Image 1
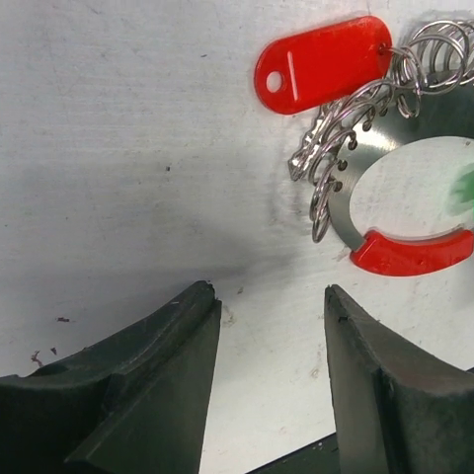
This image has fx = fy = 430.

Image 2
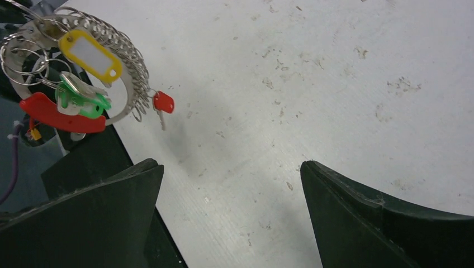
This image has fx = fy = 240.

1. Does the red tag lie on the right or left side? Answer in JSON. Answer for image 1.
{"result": "right"}
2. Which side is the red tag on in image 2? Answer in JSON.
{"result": "left"}
